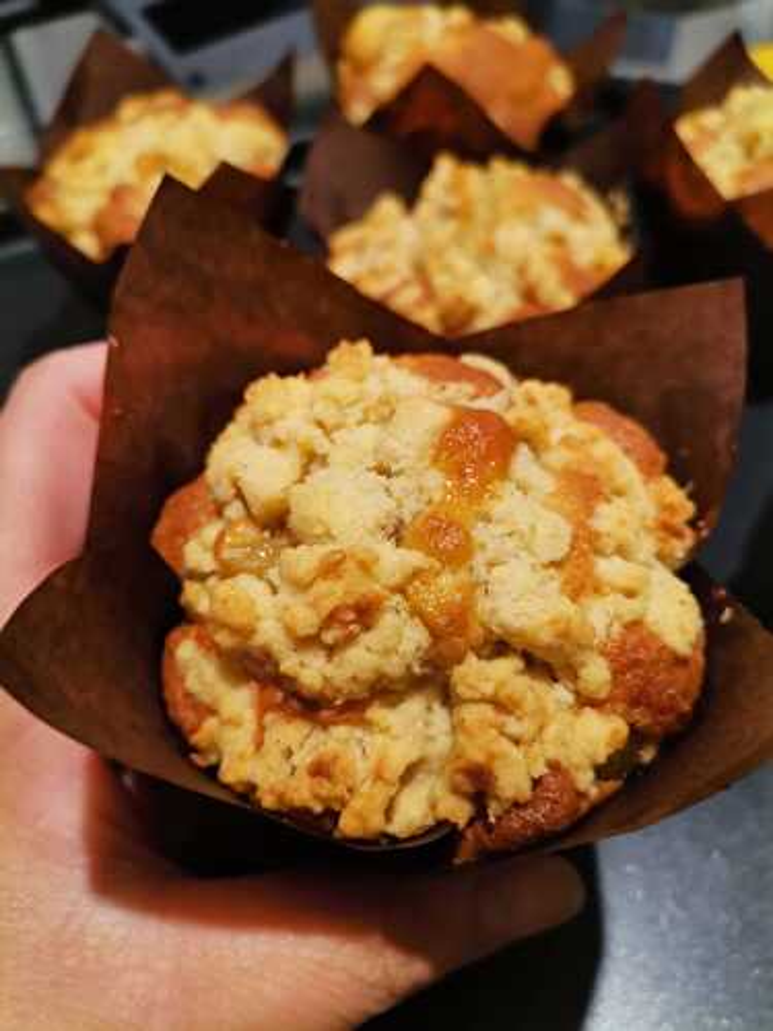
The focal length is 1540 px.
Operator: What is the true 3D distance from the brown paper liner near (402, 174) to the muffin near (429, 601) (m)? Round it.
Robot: 0.17 m
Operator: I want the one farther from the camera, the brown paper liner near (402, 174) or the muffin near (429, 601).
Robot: the brown paper liner
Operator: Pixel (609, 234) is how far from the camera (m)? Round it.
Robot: 0.34 m
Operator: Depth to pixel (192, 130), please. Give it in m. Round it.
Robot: 0.39 m
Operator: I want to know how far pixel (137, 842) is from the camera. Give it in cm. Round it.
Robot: 26 cm
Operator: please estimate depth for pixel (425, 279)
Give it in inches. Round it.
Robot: 13 in
